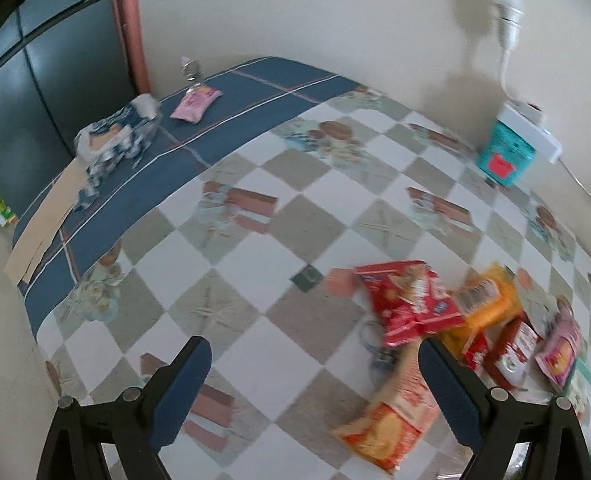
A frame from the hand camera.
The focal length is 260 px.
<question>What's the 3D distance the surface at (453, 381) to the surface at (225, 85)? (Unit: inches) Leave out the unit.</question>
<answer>22.5</answer>
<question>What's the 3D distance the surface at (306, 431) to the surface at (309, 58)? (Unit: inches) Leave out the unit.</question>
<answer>26.7</answer>
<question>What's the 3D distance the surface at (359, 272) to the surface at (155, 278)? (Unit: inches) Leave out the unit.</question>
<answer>7.8</answer>
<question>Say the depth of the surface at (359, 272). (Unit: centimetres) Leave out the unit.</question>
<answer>23.4</answer>
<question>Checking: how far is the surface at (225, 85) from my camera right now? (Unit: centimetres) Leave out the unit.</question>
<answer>46.1</answer>
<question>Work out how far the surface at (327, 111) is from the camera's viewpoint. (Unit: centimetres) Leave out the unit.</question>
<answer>39.8</answer>
